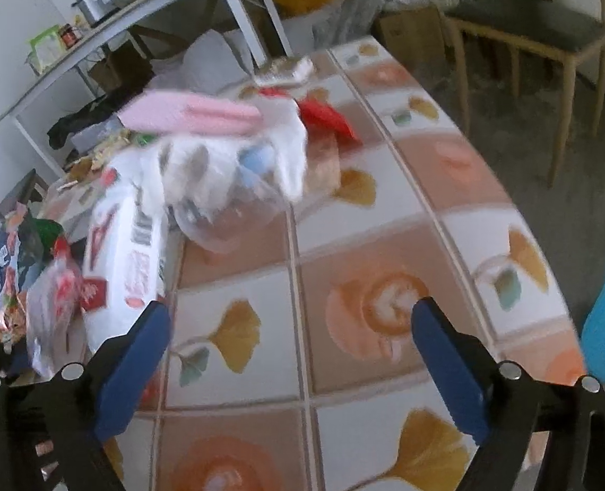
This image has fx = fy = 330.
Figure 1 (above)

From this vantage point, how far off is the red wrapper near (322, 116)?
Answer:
0.268 m
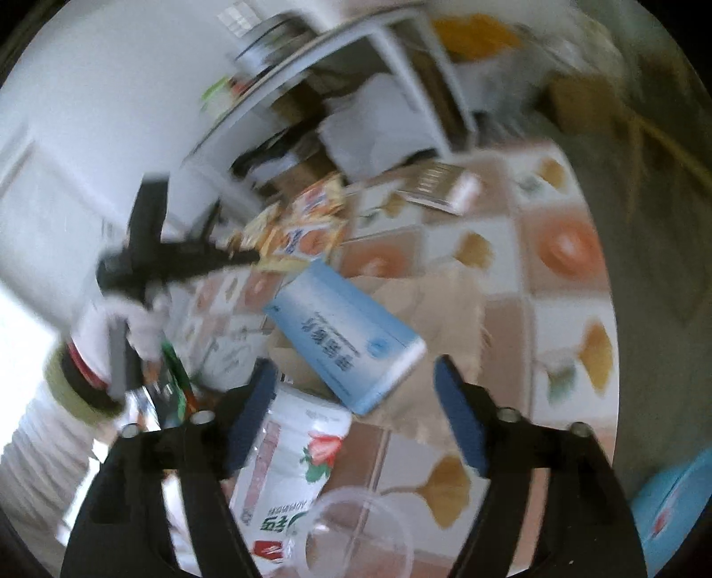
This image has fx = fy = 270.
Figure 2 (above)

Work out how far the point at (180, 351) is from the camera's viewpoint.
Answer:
0.460 m
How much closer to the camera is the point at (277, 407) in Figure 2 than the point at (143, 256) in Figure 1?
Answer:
0.042 m
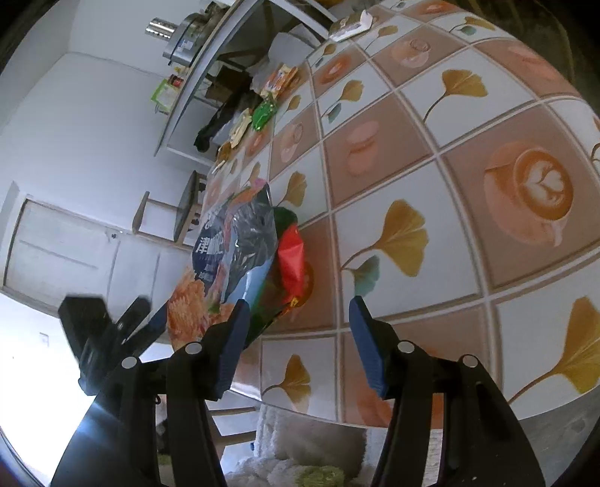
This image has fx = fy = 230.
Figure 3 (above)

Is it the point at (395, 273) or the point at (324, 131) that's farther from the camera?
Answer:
the point at (324, 131)
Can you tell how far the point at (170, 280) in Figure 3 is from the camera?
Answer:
1.782 m
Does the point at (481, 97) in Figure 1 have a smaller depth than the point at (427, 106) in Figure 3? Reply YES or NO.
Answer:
NO
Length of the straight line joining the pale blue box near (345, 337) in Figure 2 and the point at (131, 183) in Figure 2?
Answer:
2.018 m
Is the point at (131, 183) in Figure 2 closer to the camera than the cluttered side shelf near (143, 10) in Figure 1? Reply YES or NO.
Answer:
NO
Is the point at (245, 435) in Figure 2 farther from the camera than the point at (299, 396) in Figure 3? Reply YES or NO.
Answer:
NO
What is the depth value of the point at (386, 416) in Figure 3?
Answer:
0.104 m
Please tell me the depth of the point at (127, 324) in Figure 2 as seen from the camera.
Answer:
0.191 m
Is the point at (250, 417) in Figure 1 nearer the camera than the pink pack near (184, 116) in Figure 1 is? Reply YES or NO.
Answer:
YES
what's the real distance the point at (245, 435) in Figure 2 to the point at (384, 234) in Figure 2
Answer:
0.274 m
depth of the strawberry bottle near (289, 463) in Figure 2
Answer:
0.147 m
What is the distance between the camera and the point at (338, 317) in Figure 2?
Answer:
0.213 m
